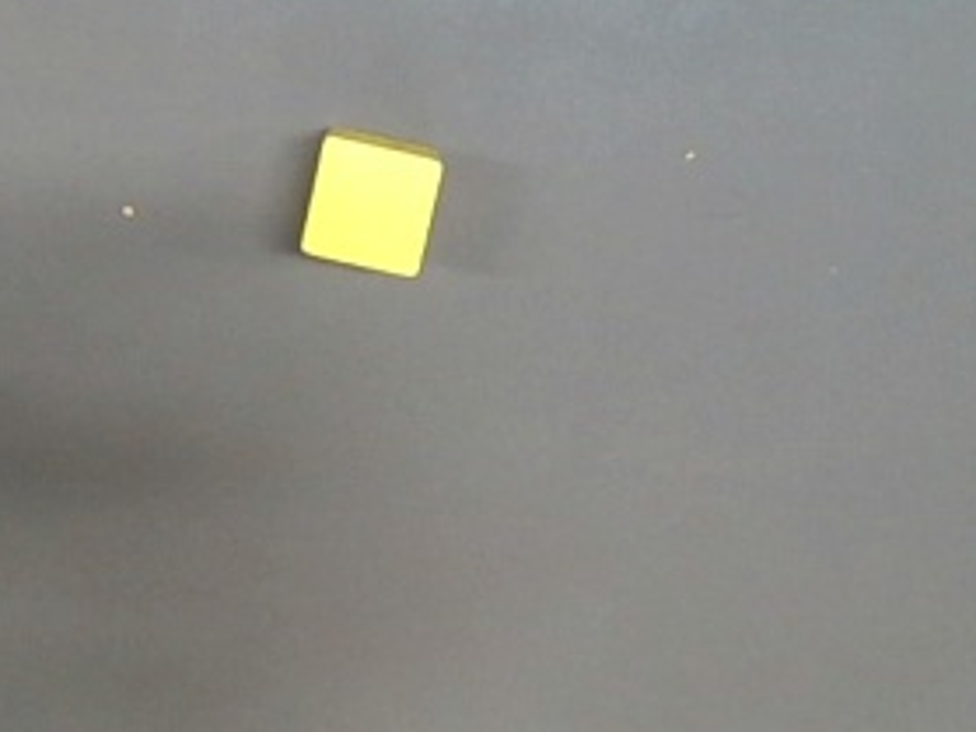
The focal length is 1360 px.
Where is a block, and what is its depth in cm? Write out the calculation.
Position in the image: (376, 197)
Edge pixels: (355, 266), (385, 136)
Apparent size = sqrt((385 - 355)^2 + (266 - 136)^2) = 133 px
Actual size: about 5.4 cm
Depth = focal length * actual size / apparent size = 1360 * 5.4 / 133 = 55.2 cm
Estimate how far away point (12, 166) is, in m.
0.602
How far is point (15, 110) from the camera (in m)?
0.596
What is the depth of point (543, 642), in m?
0.644
